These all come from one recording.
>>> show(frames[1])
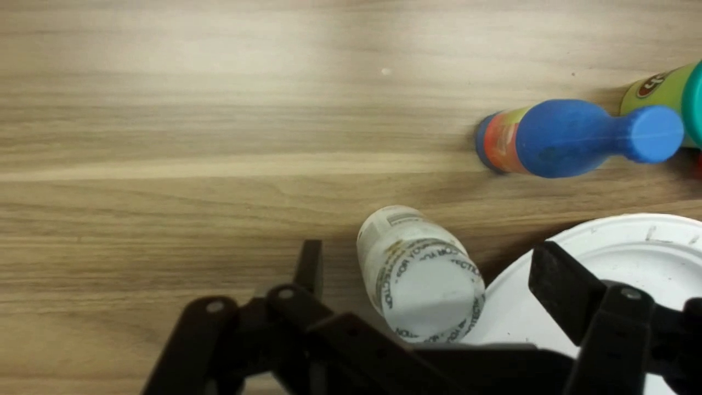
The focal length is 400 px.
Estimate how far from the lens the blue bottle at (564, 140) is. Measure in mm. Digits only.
148
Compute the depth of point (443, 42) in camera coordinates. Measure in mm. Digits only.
218
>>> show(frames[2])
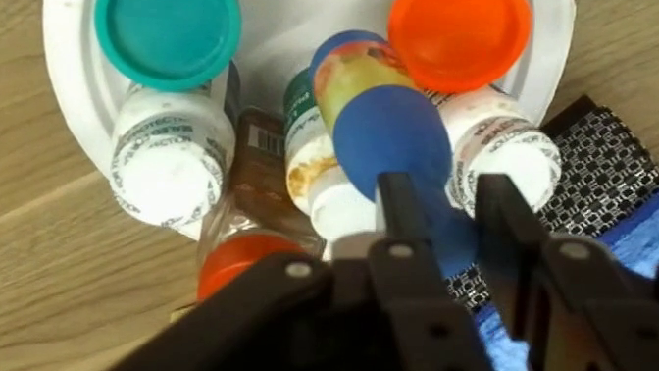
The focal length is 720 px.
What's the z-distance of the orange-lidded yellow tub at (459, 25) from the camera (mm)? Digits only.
259
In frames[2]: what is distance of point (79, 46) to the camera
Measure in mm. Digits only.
288
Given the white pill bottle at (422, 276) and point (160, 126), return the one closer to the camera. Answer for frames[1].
white pill bottle at (422, 276)
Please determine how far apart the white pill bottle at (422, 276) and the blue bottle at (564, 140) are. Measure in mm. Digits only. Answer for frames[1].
72
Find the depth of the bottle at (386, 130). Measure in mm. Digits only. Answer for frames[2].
193
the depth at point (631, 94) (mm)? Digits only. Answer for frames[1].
221
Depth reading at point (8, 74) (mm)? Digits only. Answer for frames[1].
211
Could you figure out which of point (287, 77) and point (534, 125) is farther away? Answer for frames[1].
point (287, 77)
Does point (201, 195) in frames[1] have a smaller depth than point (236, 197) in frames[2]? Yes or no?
yes
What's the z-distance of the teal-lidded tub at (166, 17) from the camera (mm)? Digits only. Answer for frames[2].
248
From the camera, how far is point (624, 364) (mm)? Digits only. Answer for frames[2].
94
